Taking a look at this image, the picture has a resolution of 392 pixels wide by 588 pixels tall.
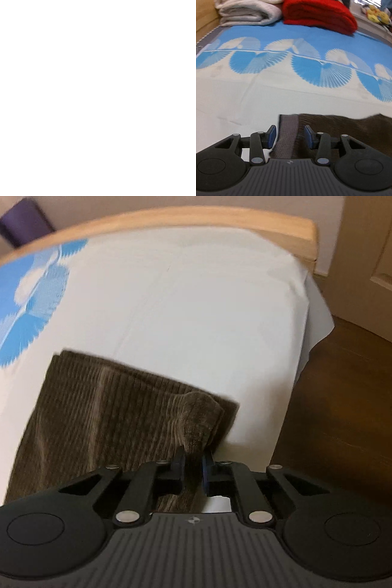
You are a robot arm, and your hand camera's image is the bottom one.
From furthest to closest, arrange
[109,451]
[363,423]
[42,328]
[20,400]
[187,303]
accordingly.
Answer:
[363,423] > [42,328] > [20,400] > [187,303] > [109,451]

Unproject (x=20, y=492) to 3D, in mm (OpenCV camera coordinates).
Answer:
(-233, 130, 208)

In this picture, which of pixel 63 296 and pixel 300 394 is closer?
pixel 63 296

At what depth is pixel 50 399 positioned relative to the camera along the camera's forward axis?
0.755ft

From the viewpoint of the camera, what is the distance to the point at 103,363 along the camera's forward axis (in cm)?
23.3

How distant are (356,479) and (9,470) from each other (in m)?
0.760

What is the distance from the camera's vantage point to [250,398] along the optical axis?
195 millimetres

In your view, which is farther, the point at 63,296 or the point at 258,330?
the point at 63,296

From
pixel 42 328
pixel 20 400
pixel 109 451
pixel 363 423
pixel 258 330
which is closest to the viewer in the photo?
pixel 109 451

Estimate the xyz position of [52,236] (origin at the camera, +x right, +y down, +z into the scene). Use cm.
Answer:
(-42.4, -46.6, 44.3)

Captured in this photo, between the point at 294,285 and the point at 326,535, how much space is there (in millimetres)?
261

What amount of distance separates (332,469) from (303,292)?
1.542ft

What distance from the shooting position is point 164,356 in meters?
0.230

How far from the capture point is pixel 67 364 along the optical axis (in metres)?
0.238

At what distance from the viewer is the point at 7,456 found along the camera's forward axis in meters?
0.252

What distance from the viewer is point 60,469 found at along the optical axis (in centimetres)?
20.2

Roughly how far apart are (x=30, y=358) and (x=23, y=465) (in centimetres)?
19.0

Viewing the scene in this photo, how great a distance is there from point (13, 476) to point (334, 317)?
0.892 meters

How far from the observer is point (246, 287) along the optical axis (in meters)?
0.240

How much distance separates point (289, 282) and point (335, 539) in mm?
267

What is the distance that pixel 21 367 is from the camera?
12.19 inches

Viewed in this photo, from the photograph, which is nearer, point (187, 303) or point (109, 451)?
point (109, 451)

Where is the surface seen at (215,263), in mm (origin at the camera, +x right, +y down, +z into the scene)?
(26, -170, 264)
